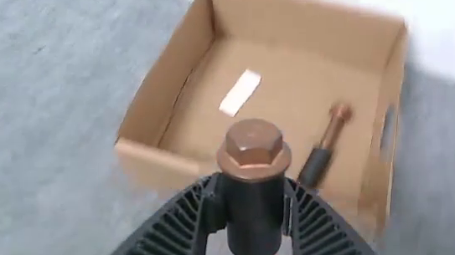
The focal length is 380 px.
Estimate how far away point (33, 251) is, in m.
0.29
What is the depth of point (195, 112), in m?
0.36
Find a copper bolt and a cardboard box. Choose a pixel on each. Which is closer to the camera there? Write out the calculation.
Copper bolt: pixel (341, 111), depth ≈ 34.4 cm
Cardboard box: pixel (318, 53), depth ≈ 39.1 cm
Comparison: 34.4 < 39.1
Closer: copper bolt
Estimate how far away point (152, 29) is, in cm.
41.4
